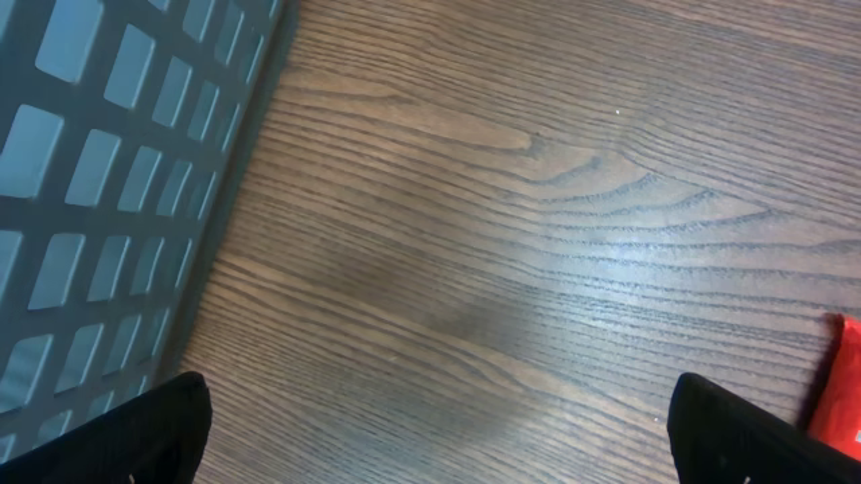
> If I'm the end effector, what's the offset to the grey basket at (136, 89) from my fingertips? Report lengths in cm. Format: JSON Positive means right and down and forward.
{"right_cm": -10.3, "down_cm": -5.4, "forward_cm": 8.9}
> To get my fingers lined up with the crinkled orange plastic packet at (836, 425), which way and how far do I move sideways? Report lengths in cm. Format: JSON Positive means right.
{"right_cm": 19.7}
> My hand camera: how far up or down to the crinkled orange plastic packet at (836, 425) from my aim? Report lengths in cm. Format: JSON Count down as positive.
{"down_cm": 10.0}
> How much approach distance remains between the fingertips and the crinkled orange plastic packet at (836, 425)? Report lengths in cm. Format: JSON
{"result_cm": 8.0}
